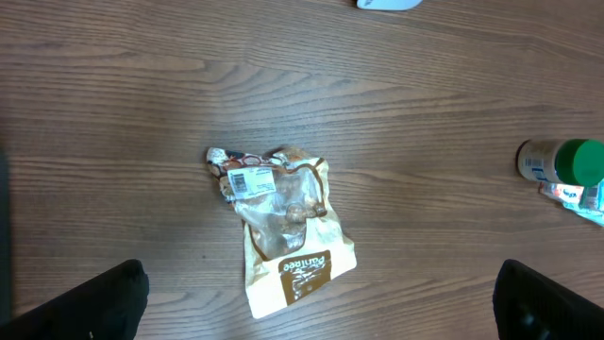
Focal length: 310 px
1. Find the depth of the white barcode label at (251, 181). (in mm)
In this image, the depth of the white barcode label at (251, 181) is roughly 349 mm.
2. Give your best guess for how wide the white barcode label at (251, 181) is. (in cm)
From the image, the width of the white barcode label at (251, 181) is estimated at 4.9 cm.
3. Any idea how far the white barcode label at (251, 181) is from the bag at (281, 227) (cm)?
Taking depth into account, the white barcode label at (251, 181) and the bag at (281, 227) are 7.1 cm apart.
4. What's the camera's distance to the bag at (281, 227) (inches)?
The range from the camera to the bag at (281, 227) is 14.8 in.
